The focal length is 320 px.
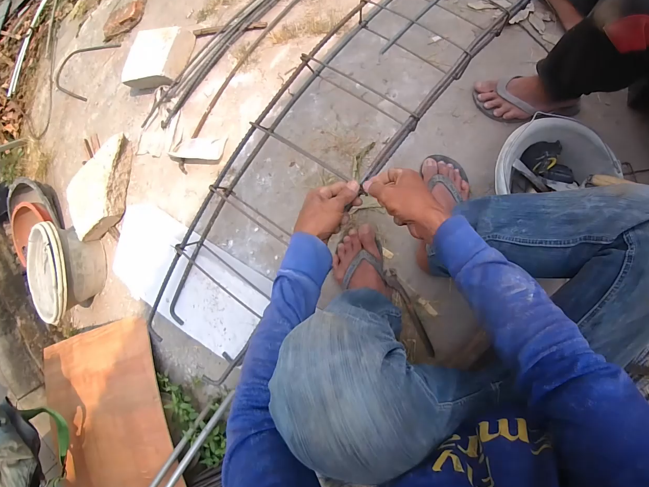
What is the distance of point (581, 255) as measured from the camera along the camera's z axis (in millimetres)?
290

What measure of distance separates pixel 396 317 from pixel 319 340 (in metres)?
0.339

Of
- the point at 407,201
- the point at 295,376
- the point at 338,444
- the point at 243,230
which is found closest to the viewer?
the point at 338,444

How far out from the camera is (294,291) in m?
0.416

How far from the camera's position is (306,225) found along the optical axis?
17.75 inches

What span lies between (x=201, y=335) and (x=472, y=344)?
0.592m

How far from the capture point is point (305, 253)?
43.6 centimetres

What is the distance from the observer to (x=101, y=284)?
80.5cm

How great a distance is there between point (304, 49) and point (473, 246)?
62.4cm

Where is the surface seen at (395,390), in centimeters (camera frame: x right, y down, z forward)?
(4.8, 10.4, 20.8)

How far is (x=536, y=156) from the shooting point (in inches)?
18.98

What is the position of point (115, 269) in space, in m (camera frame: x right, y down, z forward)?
(-0.572, 0.047, 0.731)

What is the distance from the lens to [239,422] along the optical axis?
1.067 ft

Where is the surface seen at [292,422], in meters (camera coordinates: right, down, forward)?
(-0.029, 0.131, 0.212)

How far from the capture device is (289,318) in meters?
0.401

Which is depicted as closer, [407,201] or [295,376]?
[295,376]

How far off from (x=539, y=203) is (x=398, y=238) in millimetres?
337

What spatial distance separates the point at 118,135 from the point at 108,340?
0.577 m

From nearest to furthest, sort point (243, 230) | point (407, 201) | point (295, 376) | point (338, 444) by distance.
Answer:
point (338, 444) → point (295, 376) → point (407, 201) → point (243, 230)

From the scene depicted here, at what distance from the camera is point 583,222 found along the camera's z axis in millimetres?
286

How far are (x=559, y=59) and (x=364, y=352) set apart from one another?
536mm

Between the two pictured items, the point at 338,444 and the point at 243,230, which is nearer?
the point at 338,444

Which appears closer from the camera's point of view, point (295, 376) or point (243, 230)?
point (295, 376)
